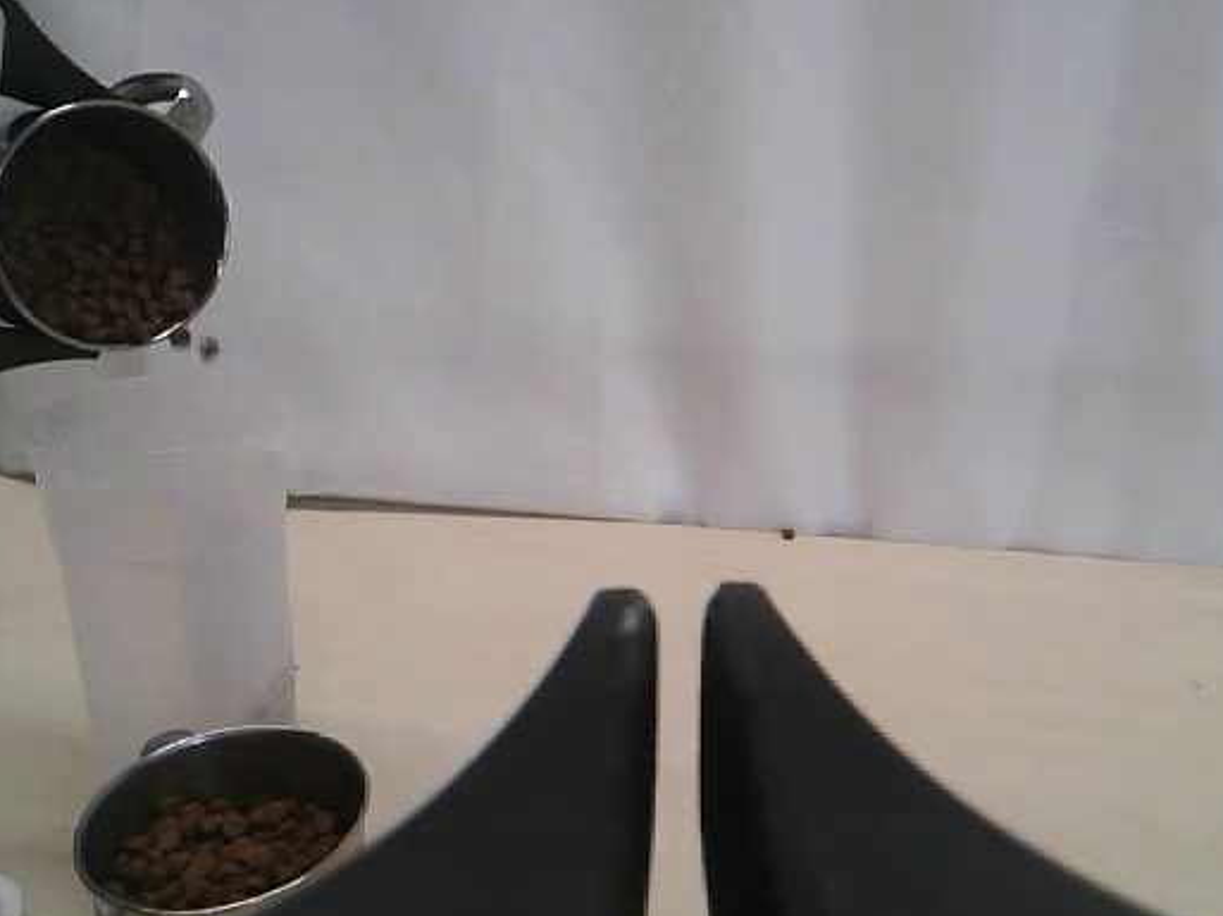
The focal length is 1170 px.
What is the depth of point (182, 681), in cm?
41.6
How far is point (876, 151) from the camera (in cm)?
63.7
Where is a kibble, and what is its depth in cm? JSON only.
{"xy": [96, 246], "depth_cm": 31.3}
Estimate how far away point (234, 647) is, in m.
0.423
